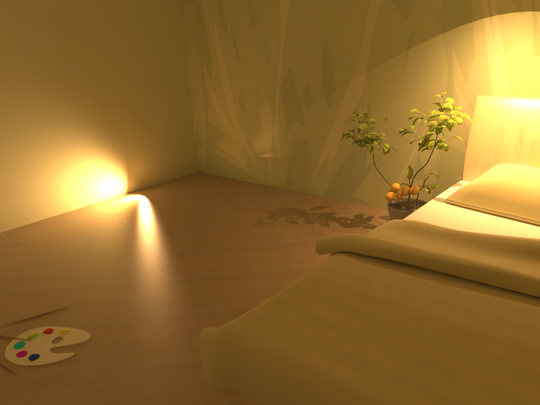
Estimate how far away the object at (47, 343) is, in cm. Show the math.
Edge pixels: (4, 351), (90, 336)
Physical span ~ 40.5 cm
Span in pixels = sqrt((90 - 4)**2 + (351 - 336)**2) = 87 px
Focal length ~ 470 px
Distance from the camera = focal length * physical span / span in pixels = 470 * 40.5 / 87 = 218.8 cm
